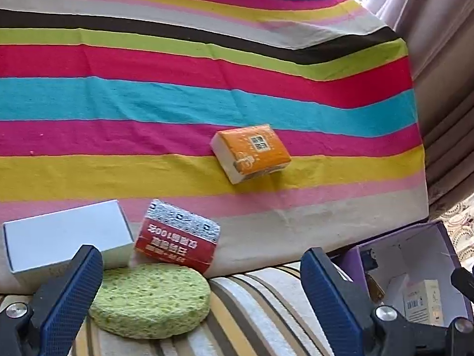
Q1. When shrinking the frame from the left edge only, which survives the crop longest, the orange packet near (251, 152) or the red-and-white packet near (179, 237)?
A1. the orange packet

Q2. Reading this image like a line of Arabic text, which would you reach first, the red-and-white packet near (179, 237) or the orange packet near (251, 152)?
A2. the orange packet

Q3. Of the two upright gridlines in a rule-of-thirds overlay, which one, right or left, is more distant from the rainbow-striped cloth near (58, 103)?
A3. right

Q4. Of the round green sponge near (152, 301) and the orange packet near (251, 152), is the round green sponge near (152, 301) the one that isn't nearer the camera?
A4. no

